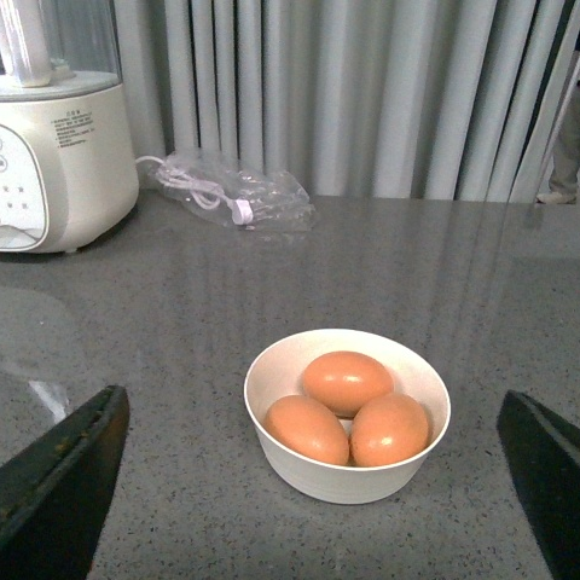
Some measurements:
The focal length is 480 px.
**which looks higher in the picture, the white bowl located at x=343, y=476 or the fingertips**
The fingertips.

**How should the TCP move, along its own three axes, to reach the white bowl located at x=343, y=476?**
Right: 1.2 in; down: 5.1 in; forward: 3.5 in.

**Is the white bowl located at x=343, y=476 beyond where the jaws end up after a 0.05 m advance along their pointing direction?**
Yes.

